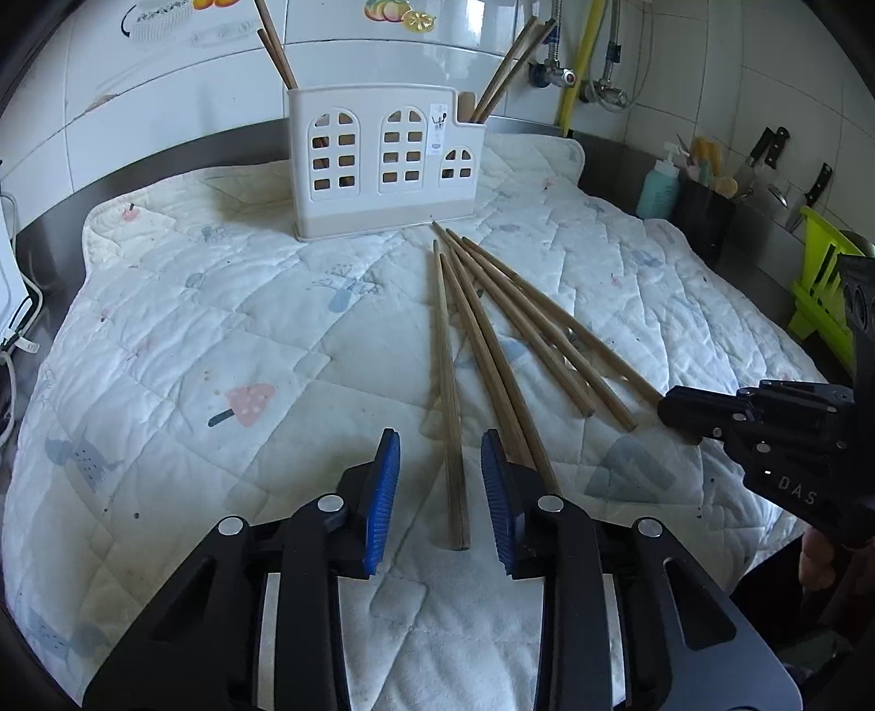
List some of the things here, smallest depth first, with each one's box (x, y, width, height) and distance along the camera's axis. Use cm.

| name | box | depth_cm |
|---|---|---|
| wooden chopstick | [433, 239, 37, 311] | 11.6 |
| wooden chopstick | [440, 254, 93, 213] | 14.2 |
| wooden chopstick | [464, 240, 199, 167] | 16.5 |
| wooden chopstick | [445, 228, 150, 189] | 16.8 |
| wooden chopstick | [462, 238, 175, 194] | 19.7 |
| white plastic utensil holder | [288, 84, 197, 156] | 25.2 |
| black utensil holder | [669, 179, 67, 89] | 39.5 |
| teal pump bottle | [636, 142, 44, 77] | 43.9 |

